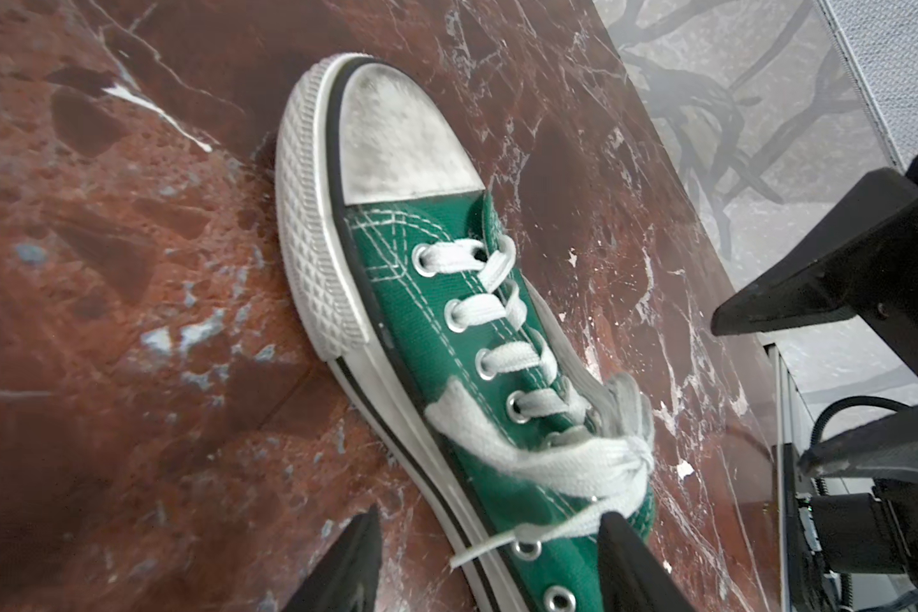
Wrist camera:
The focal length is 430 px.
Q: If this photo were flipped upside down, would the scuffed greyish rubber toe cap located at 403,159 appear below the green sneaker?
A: yes
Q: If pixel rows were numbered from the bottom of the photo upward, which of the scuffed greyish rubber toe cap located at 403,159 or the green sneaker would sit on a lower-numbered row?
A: the green sneaker
